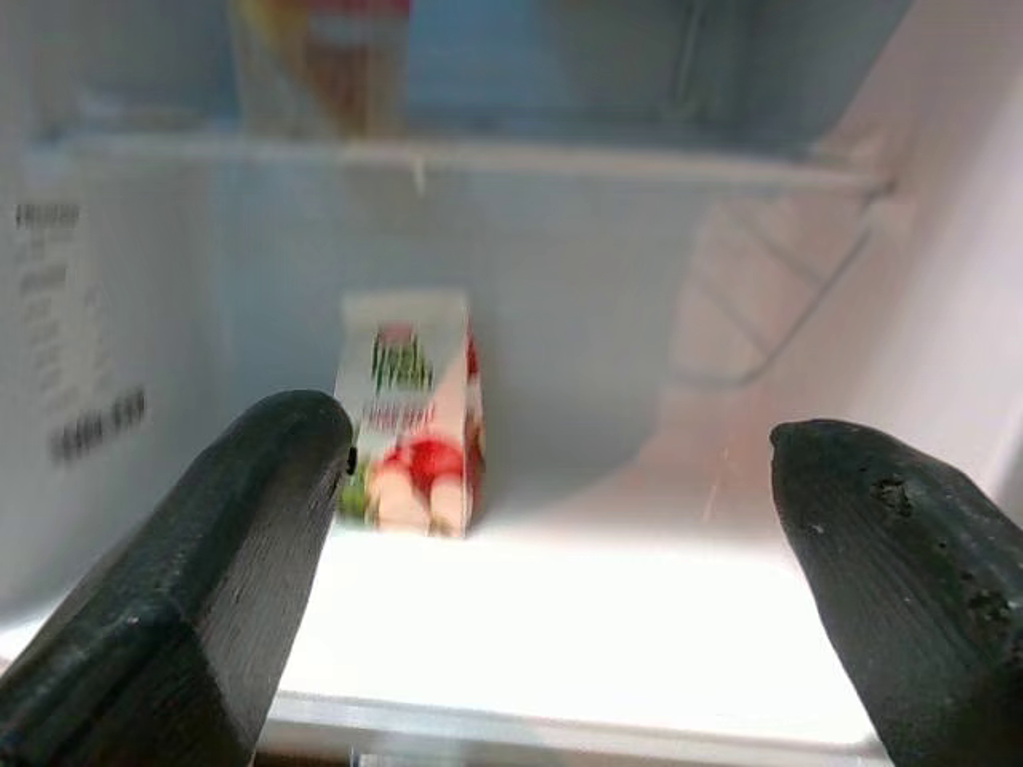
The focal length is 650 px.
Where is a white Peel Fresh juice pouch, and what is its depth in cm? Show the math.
Location: (406, 387)
Endpoints: (406, 291), (413, 531)
Span in pixels = sqrt((413 - 406)^2 + (531 - 291)^2) = 240 px
Real span ≈ 12.0 cm
Distance = focal length * real span / span in pixels = 650 * 12.0 / 240 = 32.5 cm
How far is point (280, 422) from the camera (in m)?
0.083
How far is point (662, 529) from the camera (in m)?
0.338
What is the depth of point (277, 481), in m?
0.074
